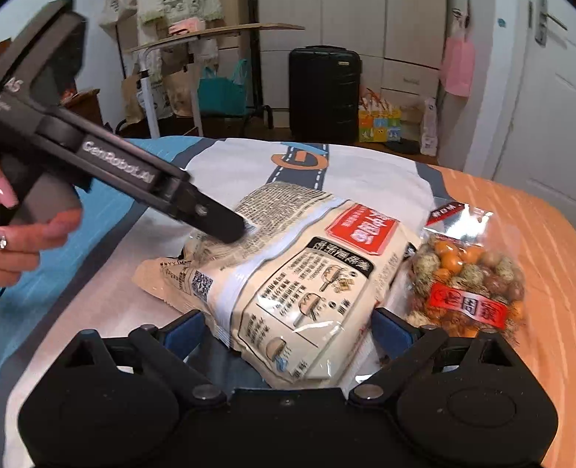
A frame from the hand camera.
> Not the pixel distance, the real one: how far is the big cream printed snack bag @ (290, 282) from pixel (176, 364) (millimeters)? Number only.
73
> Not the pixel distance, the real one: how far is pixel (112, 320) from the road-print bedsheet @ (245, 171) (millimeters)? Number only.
228
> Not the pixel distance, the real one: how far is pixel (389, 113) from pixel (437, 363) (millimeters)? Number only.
1604
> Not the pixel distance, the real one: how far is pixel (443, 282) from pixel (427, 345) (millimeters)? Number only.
90
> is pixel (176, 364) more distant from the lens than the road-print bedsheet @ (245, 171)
No
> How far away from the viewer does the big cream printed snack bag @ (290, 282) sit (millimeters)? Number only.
129
